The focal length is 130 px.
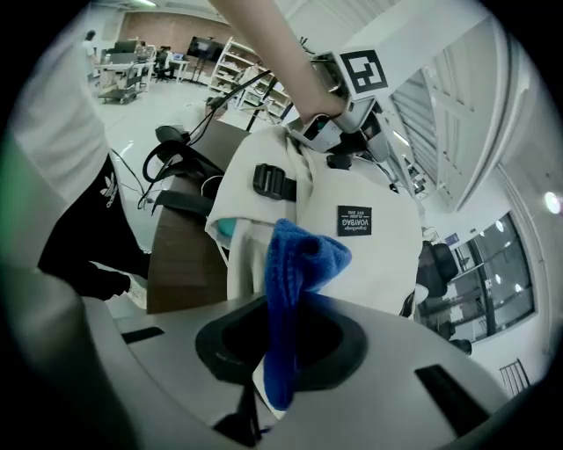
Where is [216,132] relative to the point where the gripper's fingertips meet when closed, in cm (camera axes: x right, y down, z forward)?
(-16.2, -28.6, 16.0)

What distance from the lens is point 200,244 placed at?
14.2cm

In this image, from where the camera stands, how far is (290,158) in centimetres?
16.6

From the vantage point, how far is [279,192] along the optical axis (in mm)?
136

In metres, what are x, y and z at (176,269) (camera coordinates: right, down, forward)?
(-0.118, 0.047, 0.116)

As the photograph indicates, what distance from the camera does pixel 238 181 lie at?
0.437ft

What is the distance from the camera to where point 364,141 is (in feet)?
0.557

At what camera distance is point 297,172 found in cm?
15.5

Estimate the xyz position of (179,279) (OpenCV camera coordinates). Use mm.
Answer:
(-113, 57, 114)

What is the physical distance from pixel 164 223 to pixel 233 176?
10.5 cm

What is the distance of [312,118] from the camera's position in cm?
15.7

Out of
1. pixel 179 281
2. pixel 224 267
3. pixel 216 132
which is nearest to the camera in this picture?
pixel 179 281

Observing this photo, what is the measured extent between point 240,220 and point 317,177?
100mm

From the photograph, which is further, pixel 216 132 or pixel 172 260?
pixel 216 132

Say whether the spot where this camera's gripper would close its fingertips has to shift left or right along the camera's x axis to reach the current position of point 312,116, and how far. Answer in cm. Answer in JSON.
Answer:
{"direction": "right", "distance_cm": 4.7}

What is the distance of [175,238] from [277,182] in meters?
0.136

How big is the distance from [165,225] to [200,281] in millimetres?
81

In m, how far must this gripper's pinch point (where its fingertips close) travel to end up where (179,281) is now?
0.105

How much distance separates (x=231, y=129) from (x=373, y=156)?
1.148ft

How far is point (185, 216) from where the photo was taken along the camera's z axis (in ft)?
0.478

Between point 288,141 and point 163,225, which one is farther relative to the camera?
point 288,141

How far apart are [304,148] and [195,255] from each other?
0.665 feet

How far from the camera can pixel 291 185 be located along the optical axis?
14.5 cm

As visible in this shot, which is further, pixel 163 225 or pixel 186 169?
pixel 186 169

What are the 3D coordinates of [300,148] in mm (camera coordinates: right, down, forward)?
(22, -114, 177)

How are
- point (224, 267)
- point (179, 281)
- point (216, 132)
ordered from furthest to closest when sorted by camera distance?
point (216, 132), point (224, 267), point (179, 281)
